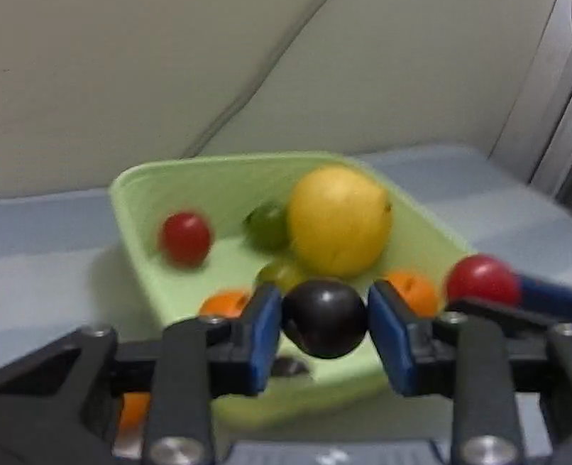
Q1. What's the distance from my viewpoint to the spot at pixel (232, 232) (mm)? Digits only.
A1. 345

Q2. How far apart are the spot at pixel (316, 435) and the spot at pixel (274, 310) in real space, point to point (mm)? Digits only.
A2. 129

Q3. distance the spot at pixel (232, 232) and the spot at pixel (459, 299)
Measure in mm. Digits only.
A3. 194

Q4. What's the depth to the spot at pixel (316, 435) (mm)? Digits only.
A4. 236

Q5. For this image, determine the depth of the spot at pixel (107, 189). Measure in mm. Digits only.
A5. 375

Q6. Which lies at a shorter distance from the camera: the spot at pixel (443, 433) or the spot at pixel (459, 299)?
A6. spot at pixel (459, 299)

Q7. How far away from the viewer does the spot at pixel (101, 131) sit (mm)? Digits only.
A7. 351

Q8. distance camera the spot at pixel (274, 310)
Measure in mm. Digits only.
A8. 133

